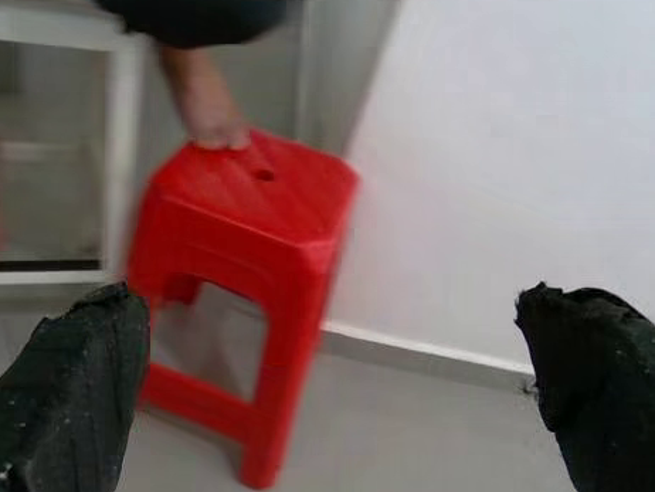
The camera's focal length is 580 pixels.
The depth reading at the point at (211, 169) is 0.745 metres.
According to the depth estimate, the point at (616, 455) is 0.079 metres from the camera.
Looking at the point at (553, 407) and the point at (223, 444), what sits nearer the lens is the point at (553, 407).
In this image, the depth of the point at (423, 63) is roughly 0.810 metres.
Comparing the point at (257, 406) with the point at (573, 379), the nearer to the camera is the point at (573, 379).
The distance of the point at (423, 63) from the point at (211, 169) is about 0.327 metres.
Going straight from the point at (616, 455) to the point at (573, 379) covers 0.014 metres.
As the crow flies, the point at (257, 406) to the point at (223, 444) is 0.189 metres.
